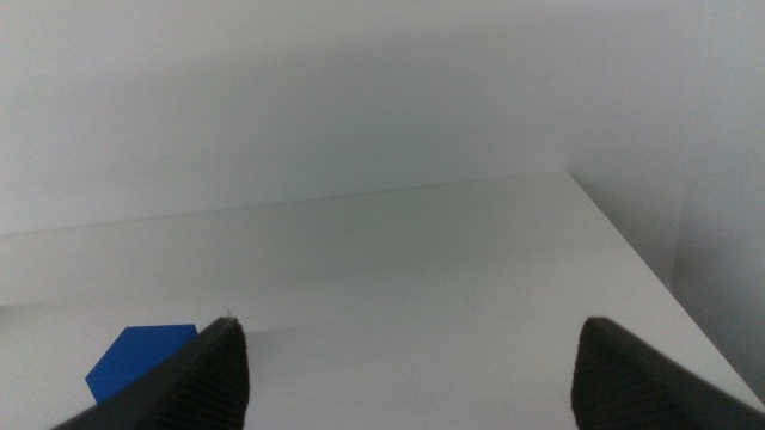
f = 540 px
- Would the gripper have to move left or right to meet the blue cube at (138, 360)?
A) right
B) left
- B
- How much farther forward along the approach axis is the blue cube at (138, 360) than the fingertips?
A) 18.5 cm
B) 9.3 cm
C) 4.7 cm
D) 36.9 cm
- A
